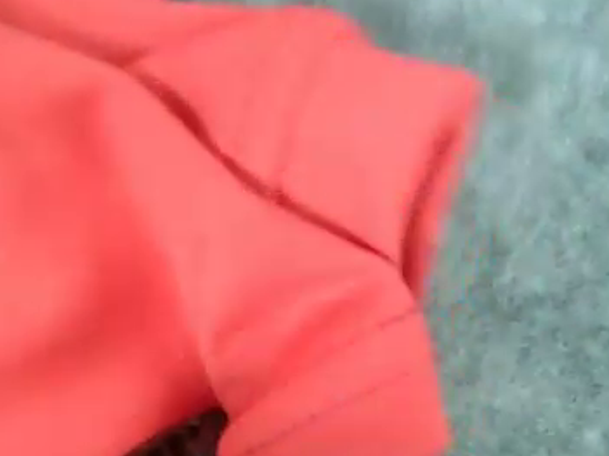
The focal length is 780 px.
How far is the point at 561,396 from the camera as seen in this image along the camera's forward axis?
5.41 inches

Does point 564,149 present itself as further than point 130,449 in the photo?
Yes

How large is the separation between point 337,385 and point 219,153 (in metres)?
0.037

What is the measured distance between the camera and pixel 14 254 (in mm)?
113

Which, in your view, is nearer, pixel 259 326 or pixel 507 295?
pixel 259 326

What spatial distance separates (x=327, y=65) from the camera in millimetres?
112

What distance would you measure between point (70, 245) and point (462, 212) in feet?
0.206

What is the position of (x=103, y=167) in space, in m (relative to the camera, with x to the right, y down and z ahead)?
(-0.029, -0.009, 0.114)

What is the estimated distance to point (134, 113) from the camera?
112mm

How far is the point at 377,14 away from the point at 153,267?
5.2 cm

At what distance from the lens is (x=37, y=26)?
0.112 meters

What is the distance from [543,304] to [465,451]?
30 millimetres

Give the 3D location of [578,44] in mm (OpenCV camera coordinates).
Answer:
(44, -29, 129)

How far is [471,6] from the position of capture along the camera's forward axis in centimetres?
12.6

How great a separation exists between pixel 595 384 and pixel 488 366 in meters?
0.020

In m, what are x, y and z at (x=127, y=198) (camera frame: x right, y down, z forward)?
(-0.026, -0.004, 0.114)

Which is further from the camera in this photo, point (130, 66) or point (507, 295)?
point (507, 295)

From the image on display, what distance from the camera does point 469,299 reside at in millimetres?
133

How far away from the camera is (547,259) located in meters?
0.134

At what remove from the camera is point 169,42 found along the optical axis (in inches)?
4.42

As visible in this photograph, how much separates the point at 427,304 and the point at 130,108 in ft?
0.190
